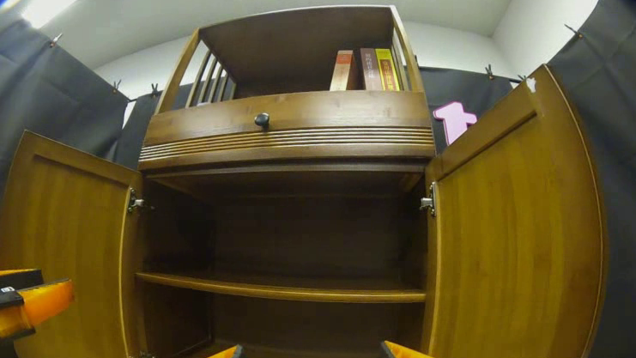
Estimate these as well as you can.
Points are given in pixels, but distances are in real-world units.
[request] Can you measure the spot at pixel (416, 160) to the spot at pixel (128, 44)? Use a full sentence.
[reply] The estimated distance from the spot at pixel (128, 44) to the spot at pixel (416, 160) is 301.8 cm.
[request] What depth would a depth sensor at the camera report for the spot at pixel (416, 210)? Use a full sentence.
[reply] Relative to the camera, the spot at pixel (416, 210) sits at a depth of 50.4 cm.
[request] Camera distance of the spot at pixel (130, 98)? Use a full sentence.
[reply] In camera coordinates, the spot at pixel (130, 98) has a depth of 135.6 cm.
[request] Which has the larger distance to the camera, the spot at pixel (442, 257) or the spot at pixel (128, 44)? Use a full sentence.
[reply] Ranking the spot at pixel (442, 257) and the spot at pixel (128, 44) by depth, the farther comes out as the spot at pixel (128, 44).
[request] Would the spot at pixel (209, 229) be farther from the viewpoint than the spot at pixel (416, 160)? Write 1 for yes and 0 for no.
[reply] 1
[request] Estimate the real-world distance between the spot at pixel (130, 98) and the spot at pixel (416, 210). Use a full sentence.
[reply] The segment joining the spot at pixel (130, 98) and the spot at pixel (416, 210) has a length of 172.8 cm.
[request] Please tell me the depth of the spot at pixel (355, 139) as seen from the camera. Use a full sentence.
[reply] Along the camera's viewing axis, the spot at pixel (355, 139) is 45.3 cm out.
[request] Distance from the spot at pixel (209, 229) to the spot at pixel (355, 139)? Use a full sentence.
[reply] The spot at pixel (355, 139) and the spot at pixel (209, 229) are 56.0 cm apart.
